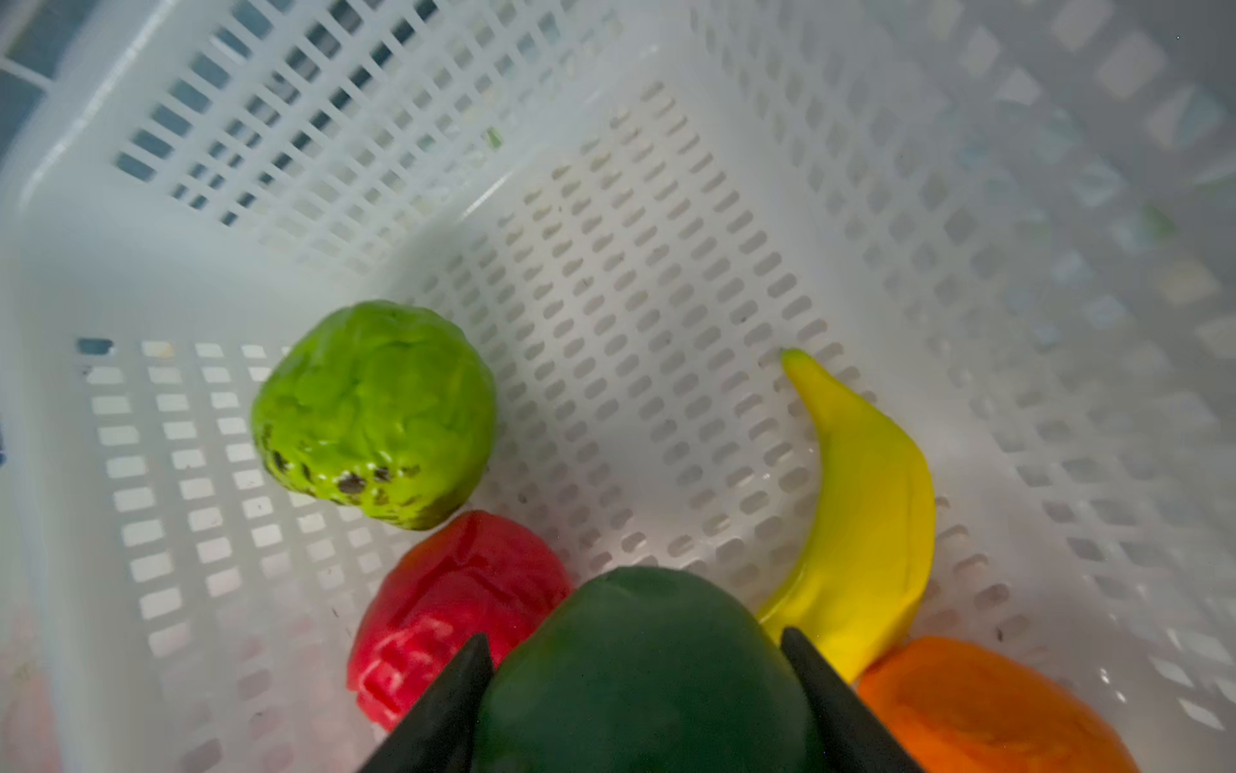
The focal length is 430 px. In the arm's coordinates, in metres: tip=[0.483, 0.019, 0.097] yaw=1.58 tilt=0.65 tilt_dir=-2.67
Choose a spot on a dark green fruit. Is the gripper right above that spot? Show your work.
Dark green fruit: pixel (643, 682)
Spot straight below the gripper: (625, 647)
Offset right in the picture ≈ 0.013 m
Offset up in the picture ≈ 0.007 m, after correcting for the viewing angle (in raw pixels, the point is below the landing spot)
Picture right, in the arm's axes = (cos(yaw), sin(yaw)) = (cos(1.58), sin(1.58)) = (-0.009, 1.000)
Picture up, in the arm's axes = (-sin(yaw), cos(yaw)) = (-1.000, -0.009)
Move = offset right · picture right + offset up · picture up = 0.013 · (-0.009, 1.000) + 0.007 · (-1.000, -0.009) = (-0.007, 0.013) m
New position = tip + move = (0.483, 0.019) + (-0.007, 0.013) = (0.476, 0.032) m
Length of the move = √((-0.007)² + 0.013²) = 0.015 m
Lined up (within 0.02 m)? 0.015 < 0.02, so yes
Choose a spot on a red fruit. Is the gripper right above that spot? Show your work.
Red fruit: pixel (454, 603)
Spot straight below the gripper: (625, 647)
Offset right in the picture ≈ -0.054 m
Offset up in the picture ≈ -0.001 m
Picture right, in the arm's axes = (cos(yaw), sin(yaw)) = (cos(1.58), sin(1.58)) = (-0.009, 1.000)
Picture up, in the arm's axes = (-sin(yaw), cos(yaw)) = (-1.000, -0.009)
Move = offset right · picture right + offset up · picture up = -0.054 · (-0.009, 1.000) + (-0.001) · (-1.000, -0.009) = (0.001, -0.054) m
New position = tip + move = (0.483, 0.019) + (0.001, -0.054) = (0.484, -0.035) m
Length of the move = √(0.001² + (-0.054)²) = 0.054 m
Lined up (within 0.02 m)? 0.054 ≥ 0.02, so no
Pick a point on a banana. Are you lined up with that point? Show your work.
Banana: pixel (862, 522)
Spot straight below the gripper: (625, 647)
Offset right in the picture ≈ 0.056 m
Offset up in the picture ≈ 0.020 m
Picture right, in the arm's axes = (cos(yaw), sin(yaw)) = (cos(1.58), sin(1.58)) = (-0.009, 1.000)
Picture up, in the arm's axes = (-sin(yaw), cos(yaw)) = (-1.000, -0.009)
Move = offset right · picture right + offset up · picture up = 0.056 · (-0.009, 1.000) + 0.020 · (-1.000, -0.009) = (-0.021, 0.056) m
New position = tip + move = (0.483, 0.019) + (-0.021, 0.056) = (0.462, 0.075) m
Length of the move = √((-0.021)² + 0.056²) = 0.060 m
Lined up (within 0.02 m)? 0.060 ≥ 0.02, so no
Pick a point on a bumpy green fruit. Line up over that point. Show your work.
Bumpy green fruit: pixel (375, 415)
Spot straight below the gripper: (625, 647)
Offset right in the picture ≈ -0.084 m
Offset up in the picture ≈ 0.049 m
Picture right, in the arm's axes = (cos(yaw), sin(yaw)) = (cos(1.58), sin(1.58)) = (-0.009, 1.000)
Picture up, in the arm's axes = (-sin(yaw), cos(yaw)) = (-1.000, -0.009)
Move = offset right · picture right + offset up · picture up = -0.084 · (-0.009, 1.000) + 0.049 · (-1.000, -0.009) = (-0.048, -0.084) m
New position = tip + move = (0.483, 0.019) + (-0.048, -0.084) = (0.435, -0.065) m
Length of the move = √((-0.048)² + (-0.084)²) = 0.097 m
Already lined up (within 0.02 m)? 0.097 ≥ 0.02, so no
